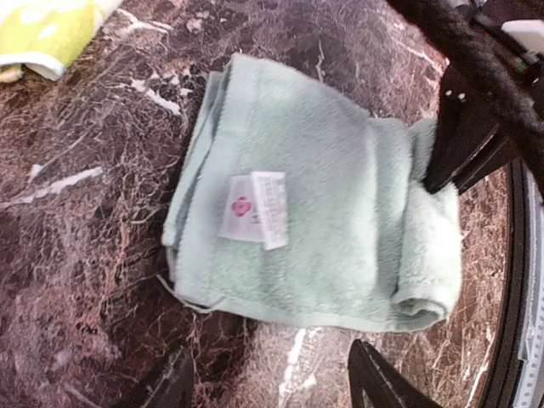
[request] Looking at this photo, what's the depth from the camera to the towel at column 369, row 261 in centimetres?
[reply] about 13.4 cm
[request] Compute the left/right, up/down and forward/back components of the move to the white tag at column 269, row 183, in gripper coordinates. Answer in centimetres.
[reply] left by 0.1 cm, then up by 4.2 cm, then forward by 6.4 cm
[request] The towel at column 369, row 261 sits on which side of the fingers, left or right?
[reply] right
